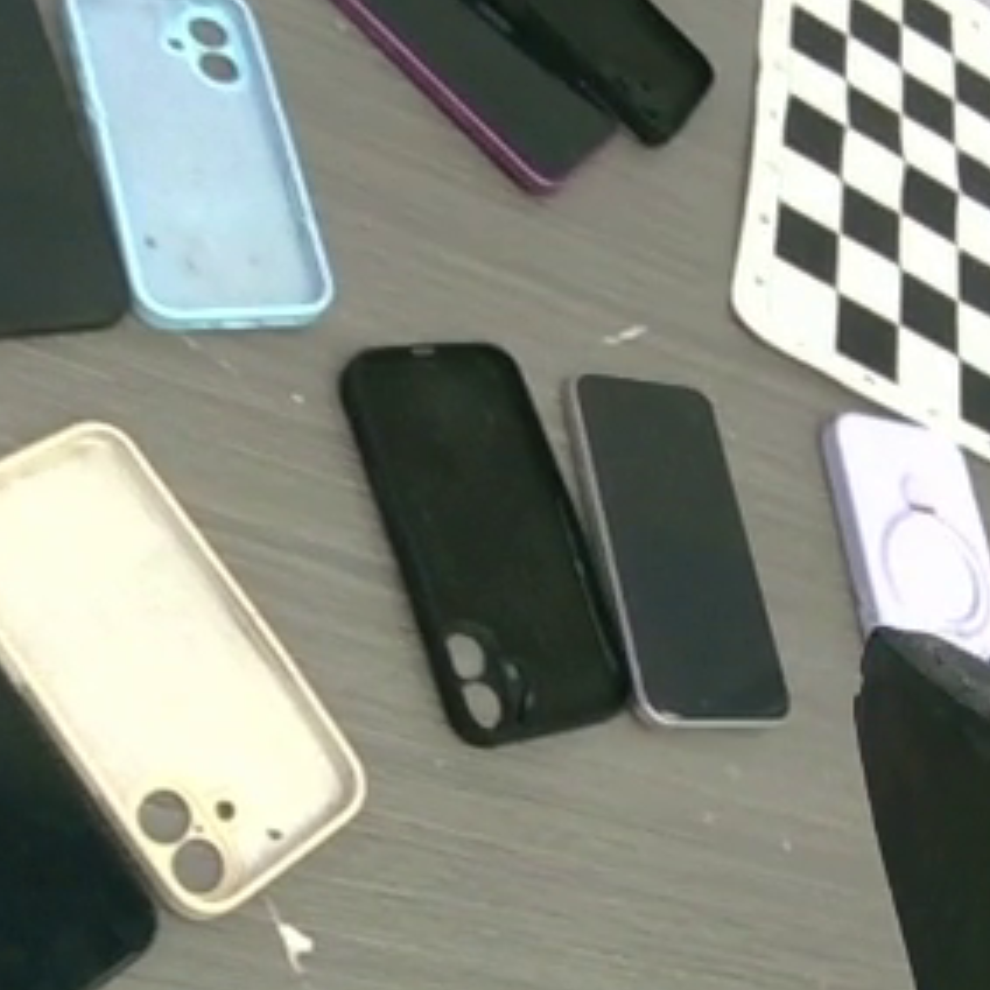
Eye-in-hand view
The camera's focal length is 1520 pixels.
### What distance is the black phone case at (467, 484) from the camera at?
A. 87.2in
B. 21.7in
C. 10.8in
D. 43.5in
B

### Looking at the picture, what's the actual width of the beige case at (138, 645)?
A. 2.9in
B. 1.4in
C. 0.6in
A

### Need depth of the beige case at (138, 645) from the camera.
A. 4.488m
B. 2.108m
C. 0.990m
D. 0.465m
D

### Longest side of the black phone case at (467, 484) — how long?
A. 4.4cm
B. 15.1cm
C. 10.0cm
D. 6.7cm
B

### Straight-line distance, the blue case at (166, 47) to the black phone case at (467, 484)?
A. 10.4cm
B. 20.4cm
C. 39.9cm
B

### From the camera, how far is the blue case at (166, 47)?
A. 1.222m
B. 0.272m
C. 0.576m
C

